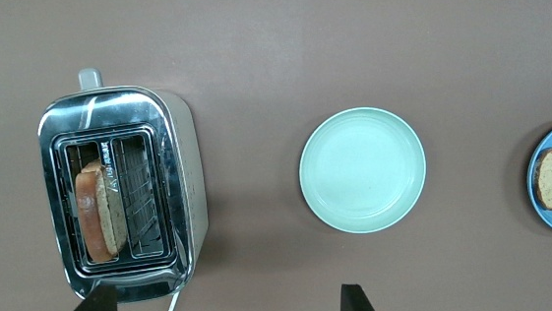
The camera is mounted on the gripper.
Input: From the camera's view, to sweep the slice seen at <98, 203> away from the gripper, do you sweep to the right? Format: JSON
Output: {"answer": "no"}
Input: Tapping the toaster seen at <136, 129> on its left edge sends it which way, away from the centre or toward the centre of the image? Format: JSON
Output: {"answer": "toward the centre"}
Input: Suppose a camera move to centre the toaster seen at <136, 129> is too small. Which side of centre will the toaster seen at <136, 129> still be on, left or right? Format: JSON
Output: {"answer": "left"}
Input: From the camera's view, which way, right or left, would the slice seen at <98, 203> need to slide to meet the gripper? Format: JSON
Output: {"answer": "right"}
